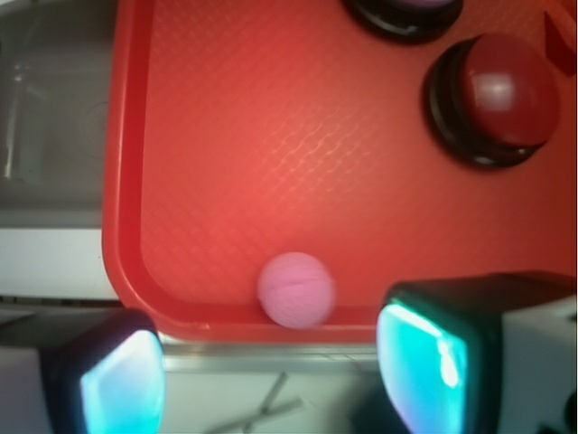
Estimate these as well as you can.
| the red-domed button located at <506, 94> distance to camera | 6.6 inches. |
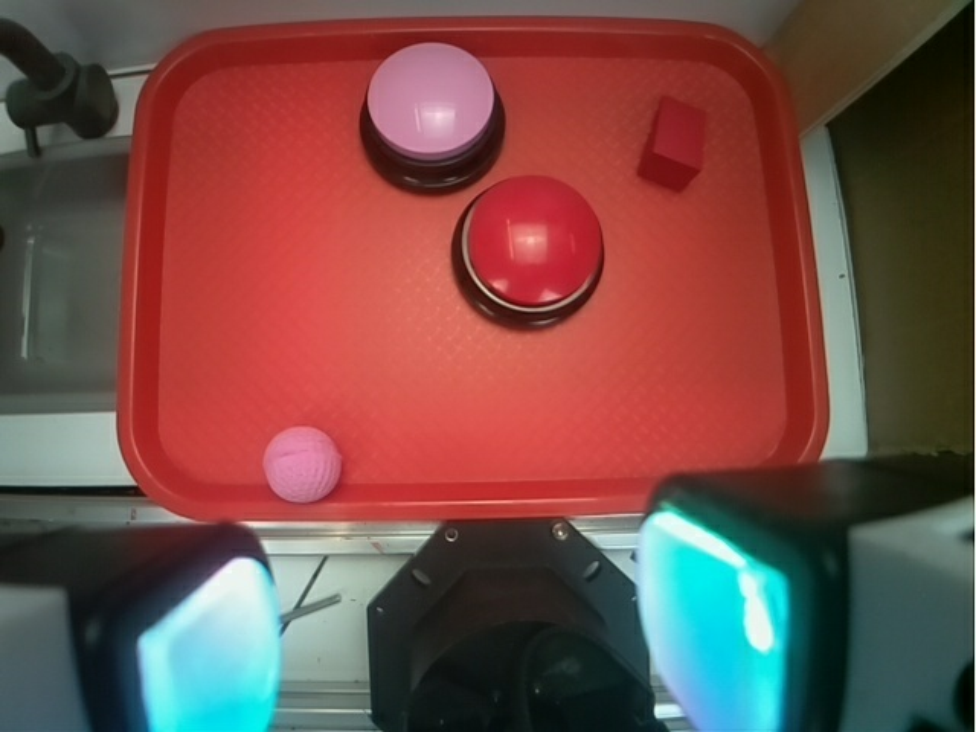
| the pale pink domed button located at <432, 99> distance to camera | 11.3 inches. |
